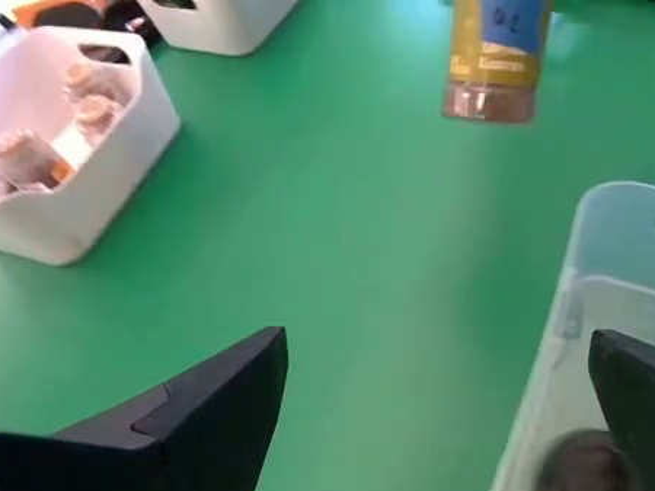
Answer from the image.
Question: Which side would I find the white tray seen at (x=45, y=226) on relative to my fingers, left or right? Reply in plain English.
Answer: From the hand's current position, the white tray seen at (x=45, y=226) is to the left.

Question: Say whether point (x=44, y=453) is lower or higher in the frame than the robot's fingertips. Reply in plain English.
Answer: In the frame, point (x=44, y=453) appears lower than the robot's fingertips.

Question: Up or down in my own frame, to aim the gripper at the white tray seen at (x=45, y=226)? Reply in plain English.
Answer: To aim directly at the white tray seen at (x=45, y=226), the end effector must shift, in its own frame, down.

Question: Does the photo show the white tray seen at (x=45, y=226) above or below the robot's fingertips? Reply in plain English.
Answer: The white tray seen at (x=45, y=226) appears above the robot's fingertips in the photo.

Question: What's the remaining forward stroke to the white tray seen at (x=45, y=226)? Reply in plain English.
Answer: The approach-axis offset between the TCP and the white tray seen at (x=45, y=226) is 23.9cm.

